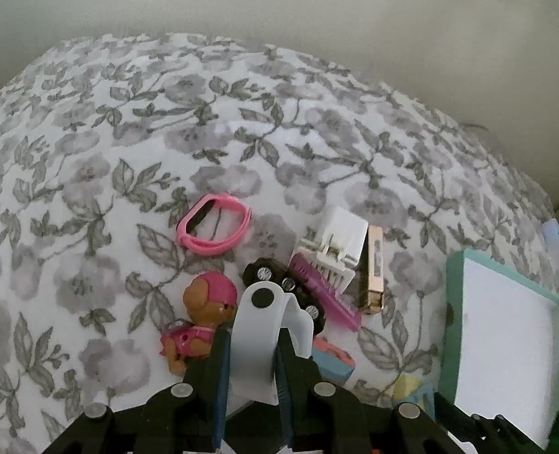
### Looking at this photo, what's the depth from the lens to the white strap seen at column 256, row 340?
The depth is 10.3 cm.

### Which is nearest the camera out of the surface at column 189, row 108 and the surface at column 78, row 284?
The surface at column 78, row 284, it seems.

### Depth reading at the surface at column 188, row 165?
About 27.2 cm.

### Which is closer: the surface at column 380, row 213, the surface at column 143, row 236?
The surface at column 143, row 236 is closer to the camera.

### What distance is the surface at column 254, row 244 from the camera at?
24.1 cm or so.

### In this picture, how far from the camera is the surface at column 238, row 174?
I'd say 27.5 cm.

